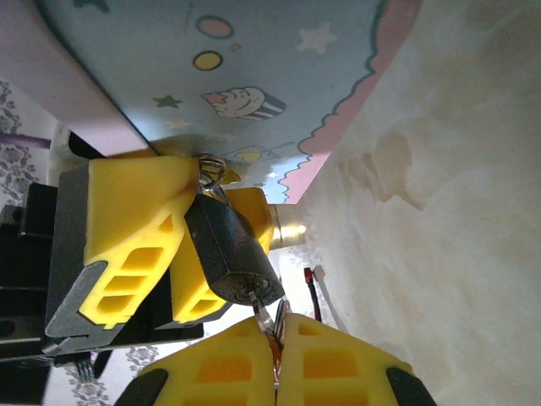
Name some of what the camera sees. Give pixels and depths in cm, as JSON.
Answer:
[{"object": "key", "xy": [268, 318], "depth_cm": 8.6}]

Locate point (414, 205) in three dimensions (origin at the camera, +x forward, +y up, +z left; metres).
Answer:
(0.110, 0.000, -0.048)

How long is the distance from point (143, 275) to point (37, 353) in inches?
2.59

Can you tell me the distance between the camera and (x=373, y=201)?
14.3 centimetres

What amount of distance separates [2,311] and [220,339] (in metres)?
0.098

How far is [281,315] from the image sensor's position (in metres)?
0.089

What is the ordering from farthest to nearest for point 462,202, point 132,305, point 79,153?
point 79,153, point 132,305, point 462,202

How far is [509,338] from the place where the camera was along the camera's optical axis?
0.256 feet

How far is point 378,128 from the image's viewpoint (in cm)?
12.6

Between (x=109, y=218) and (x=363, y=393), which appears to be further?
(x=109, y=218)

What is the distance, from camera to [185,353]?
0.229 ft

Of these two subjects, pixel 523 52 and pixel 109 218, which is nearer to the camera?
pixel 523 52

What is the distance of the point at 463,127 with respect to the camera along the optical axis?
8.0 cm

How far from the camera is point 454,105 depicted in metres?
0.082

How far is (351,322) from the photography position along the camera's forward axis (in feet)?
0.710

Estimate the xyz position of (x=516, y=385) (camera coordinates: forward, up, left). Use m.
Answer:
(0.079, -0.043, -0.059)

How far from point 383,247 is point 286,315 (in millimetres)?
70
